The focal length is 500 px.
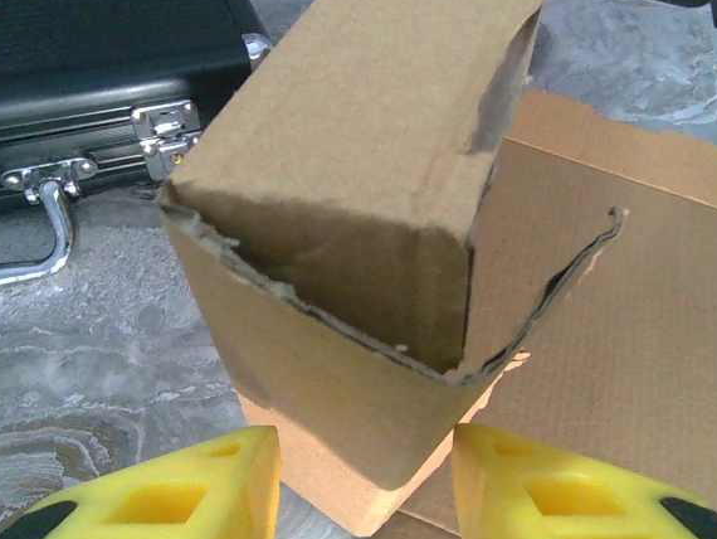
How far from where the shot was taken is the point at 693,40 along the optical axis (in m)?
0.371

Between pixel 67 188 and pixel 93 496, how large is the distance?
171 mm

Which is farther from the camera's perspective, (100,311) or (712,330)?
(712,330)

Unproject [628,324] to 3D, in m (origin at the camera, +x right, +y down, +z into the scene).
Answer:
(0.124, 0.025, 0.226)

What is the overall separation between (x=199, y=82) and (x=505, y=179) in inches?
6.38

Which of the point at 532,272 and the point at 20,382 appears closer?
the point at 20,382

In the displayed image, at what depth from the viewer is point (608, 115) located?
310 mm

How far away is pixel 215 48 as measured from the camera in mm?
204

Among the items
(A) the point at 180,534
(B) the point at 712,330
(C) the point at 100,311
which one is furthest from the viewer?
(B) the point at 712,330

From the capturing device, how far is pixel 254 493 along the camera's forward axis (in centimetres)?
7.5

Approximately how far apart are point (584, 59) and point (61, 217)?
1.109 ft

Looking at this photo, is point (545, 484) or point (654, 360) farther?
point (654, 360)

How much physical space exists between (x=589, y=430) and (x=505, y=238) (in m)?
0.095

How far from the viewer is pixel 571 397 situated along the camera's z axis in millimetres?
203

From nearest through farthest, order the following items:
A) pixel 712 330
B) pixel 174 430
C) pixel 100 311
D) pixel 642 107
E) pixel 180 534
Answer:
pixel 180 534
pixel 174 430
pixel 100 311
pixel 712 330
pixel 642 107

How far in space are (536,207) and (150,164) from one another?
0.629 feet

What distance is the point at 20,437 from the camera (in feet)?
0.568

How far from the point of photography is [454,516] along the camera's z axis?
0.174m

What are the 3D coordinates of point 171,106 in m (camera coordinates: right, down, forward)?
(-0.077, -0.067, 0.202)

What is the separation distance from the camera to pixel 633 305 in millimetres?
232

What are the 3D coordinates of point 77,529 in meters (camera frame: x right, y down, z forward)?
(-0.033, 0.031, 0.058)

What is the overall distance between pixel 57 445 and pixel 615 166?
304 mm

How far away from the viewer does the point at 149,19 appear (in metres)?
0.210
